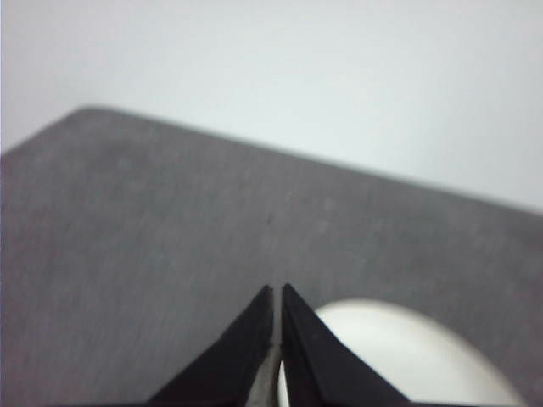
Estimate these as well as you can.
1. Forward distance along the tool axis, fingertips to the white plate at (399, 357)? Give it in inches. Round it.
Still 7in.
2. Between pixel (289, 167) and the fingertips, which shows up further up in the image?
In the image, pixel (289, 167) appears further up.
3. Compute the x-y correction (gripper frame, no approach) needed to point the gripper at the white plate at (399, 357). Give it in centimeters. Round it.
Go 11cm right and 19cm down.
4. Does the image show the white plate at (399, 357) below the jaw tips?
Yes.
